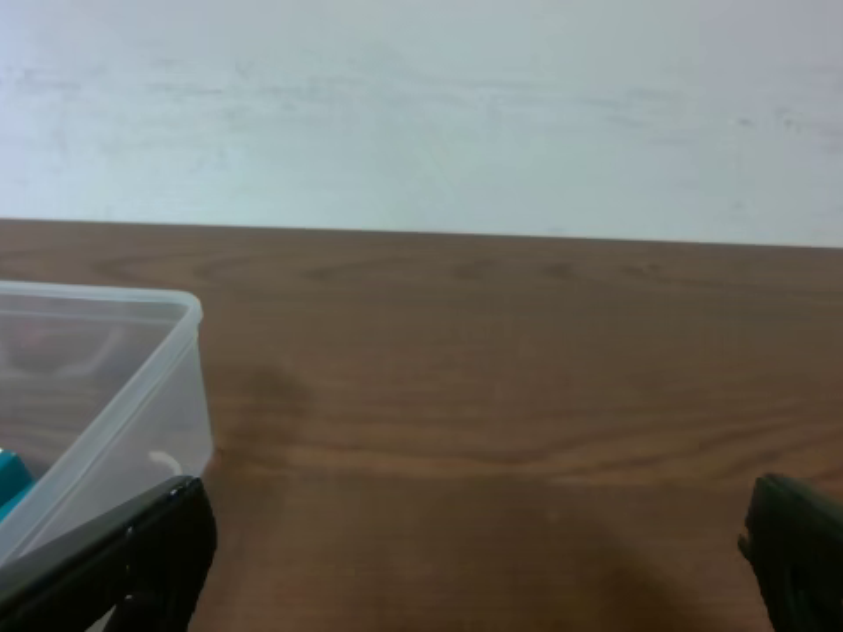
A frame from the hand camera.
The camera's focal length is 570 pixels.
Input: Are the gripper fingertips closer than 80 centimetres to the container near (x=58, y=366)?
Output: Yep.
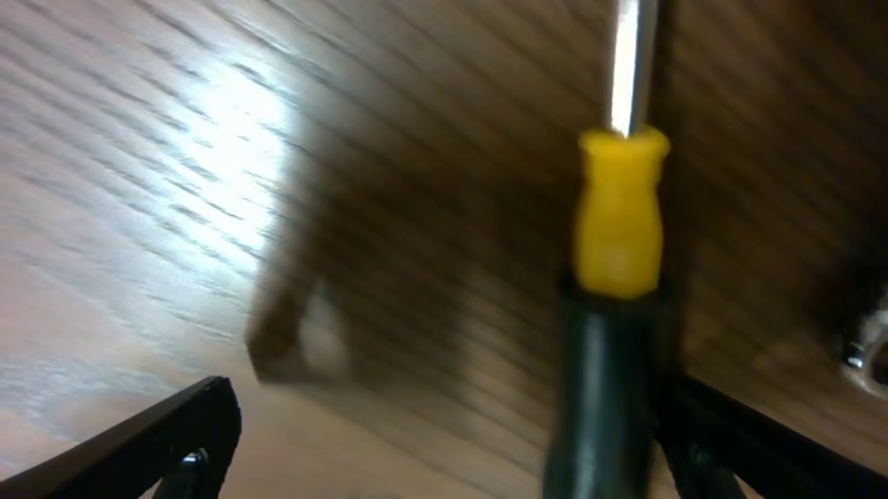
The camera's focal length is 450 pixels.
Input: Are the gripper fingertips closer than 3 centimetres to the screwdriver near (x=615, y=291)?
Output: Nope.
